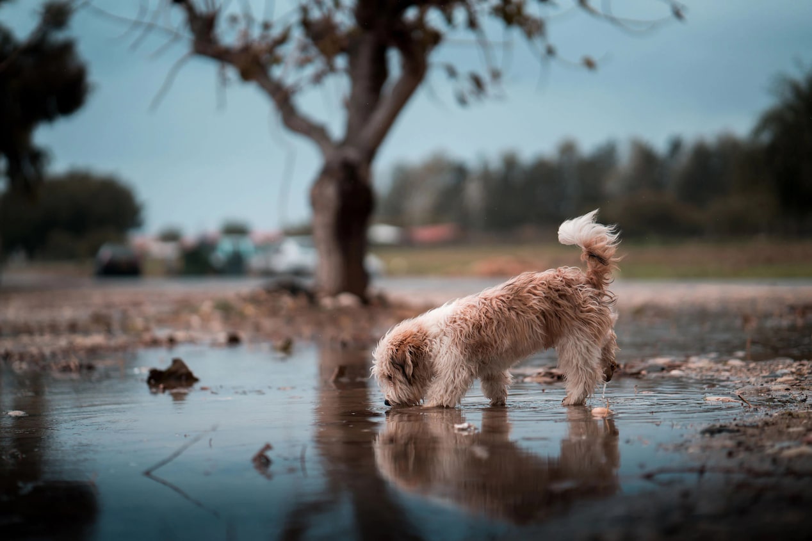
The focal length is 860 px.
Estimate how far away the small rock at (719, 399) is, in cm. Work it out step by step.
Edges: (704, 399), (738, 400)
Real span ≈ 24.2 cm
Apparent span = √((738 - 704)² + (400 - 399)²) = 34 px
Distance from the camera = focal length × real span / apparent span = 860 × 24.2 / 34 = 612.1 cm
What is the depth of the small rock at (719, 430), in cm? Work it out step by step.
Edges: (700, 433), (738, 428)
Real span ≈ 22.2 cm
Apparent span = √((738 - 700)² + (433 - 428)²) = 38 px
Distance from the camera = focal length × real span / apparent span = 860 × 22.2 / 38 = 502.4 cm
